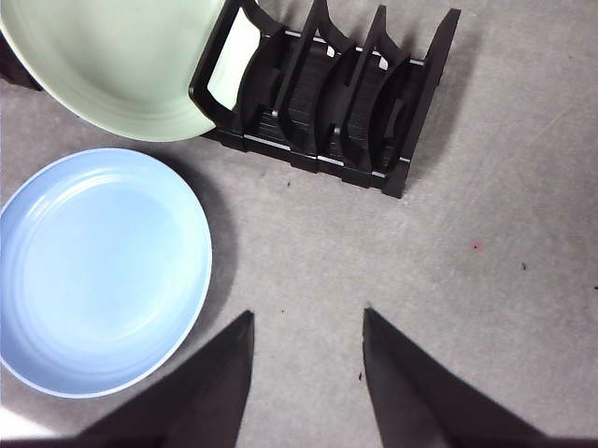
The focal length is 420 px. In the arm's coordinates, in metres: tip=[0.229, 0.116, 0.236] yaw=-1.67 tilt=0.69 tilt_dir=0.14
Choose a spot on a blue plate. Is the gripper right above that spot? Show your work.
Blue plate: at (98, 271)
Where the gripper would land: (358, 342)
Offset right in the image ≈ -0.216 m
Offset up in the image ≈ 0.058 m
Image right, in the arm's axes = (cos(yaw), sin(yaw)) = (cos(-1.67), sin(-1.67)) = (-0.099, -0.995)
Image up, in the arm's axes = (-sin(yaw), cos(yaw)) = (0.995, -0.099)
Move = offset right × image right + offset up × image up = -0.216 × (-0.099, -0.995) + 0.058 × (0.995, -0.099) = (0.079, 0.209) m
Target = tip + move = (0.229, 0.116) + (0.079, 0.209) = (0.308, 0.325) m
Distance to move = √(0.079² + 0.209²) = 0.223 m
Lined up (within 0.02 m)? 0.223 ≥ 0.02, so no
